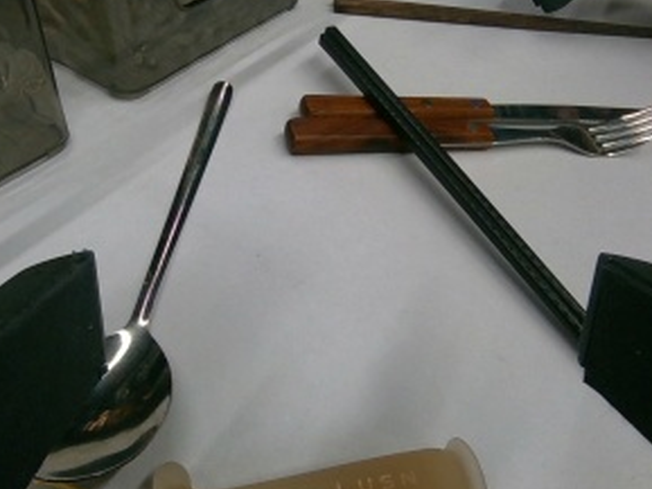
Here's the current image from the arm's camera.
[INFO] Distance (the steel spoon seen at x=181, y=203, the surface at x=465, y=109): 14 cm
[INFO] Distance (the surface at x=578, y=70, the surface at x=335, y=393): 27 cm
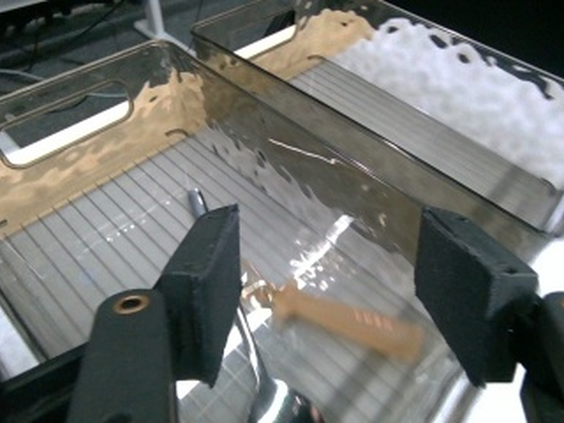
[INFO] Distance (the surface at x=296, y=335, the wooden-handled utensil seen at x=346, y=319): 3 cm
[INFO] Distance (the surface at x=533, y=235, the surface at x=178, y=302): 17 cm
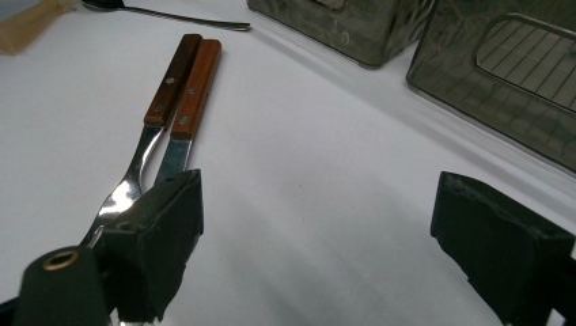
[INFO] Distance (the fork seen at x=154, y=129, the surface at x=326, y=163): 10 cm
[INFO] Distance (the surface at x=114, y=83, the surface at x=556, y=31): 26 cm
